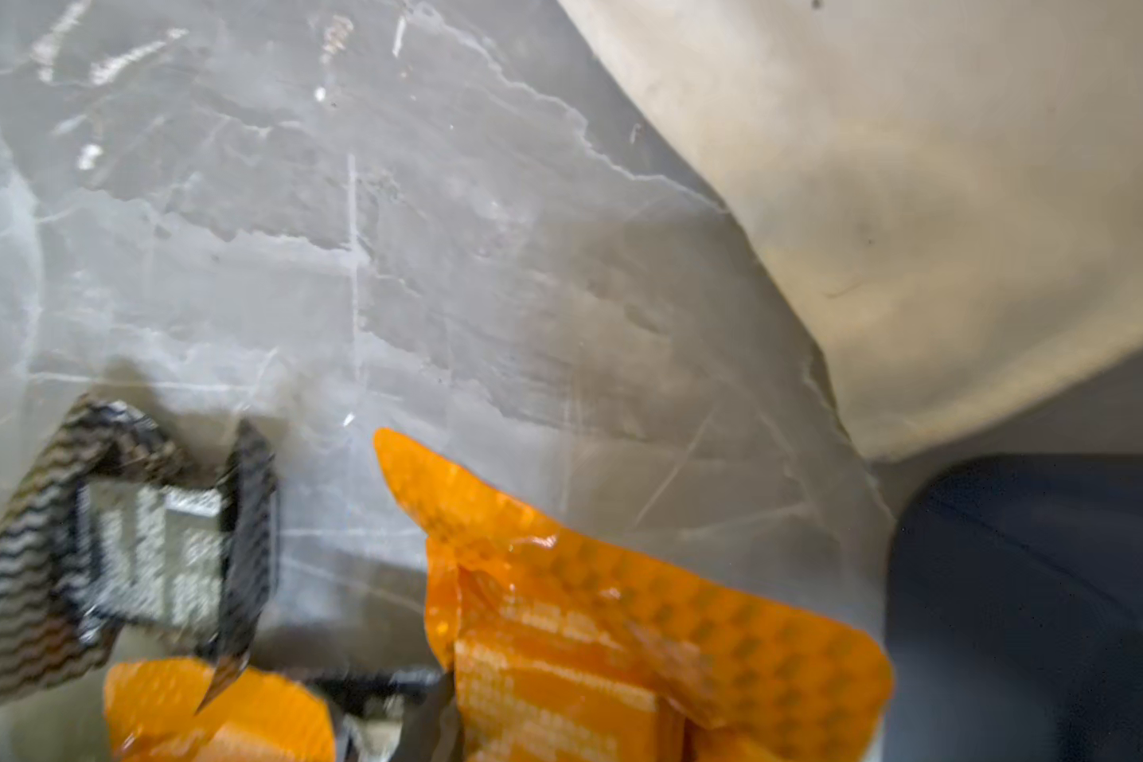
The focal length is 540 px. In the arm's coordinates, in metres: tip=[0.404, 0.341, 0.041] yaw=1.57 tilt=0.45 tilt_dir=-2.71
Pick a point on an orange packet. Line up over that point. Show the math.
Orange packet: at (608, 662)
Where the gripper would land: (559, 701)
Gap right in the picture ~ 0.012 m
Gap up in the picture ~ 0.023 m
Picture right, in the arm's axes = (cos(yaw), sin(yaw)) = (cos(1.57), sin(1.57)) = (0.001, 1.000)
Picture up, in the arm's axes = (-sin(yaw), cos(yaw)) = (-1.000, 0.001)
Move = gap right * picture right + gap up * picture up = 0.012 * (0.001, 1.000) + 0.023 * (-1.000, 0.001) = (-0.023, 0.012) m
New position = tip + move = (0.404, 0.341) + (-0.023, 0.012) = (0.381, 0.353) m
Length of the move = sqrt((-0.023)**2 + 0.012**2) = 0.026 m
Lined up to begin with (within 0.02 m)? 0.026 >= 0.02, so no
